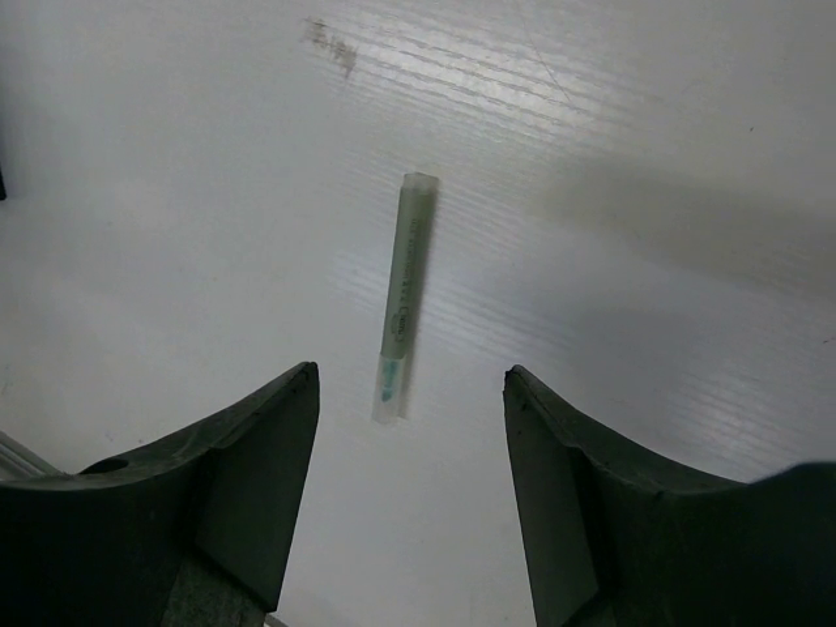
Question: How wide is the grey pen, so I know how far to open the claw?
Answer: 1.4 cm, roughly.

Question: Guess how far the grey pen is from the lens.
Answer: Looks like 22.2 cm.

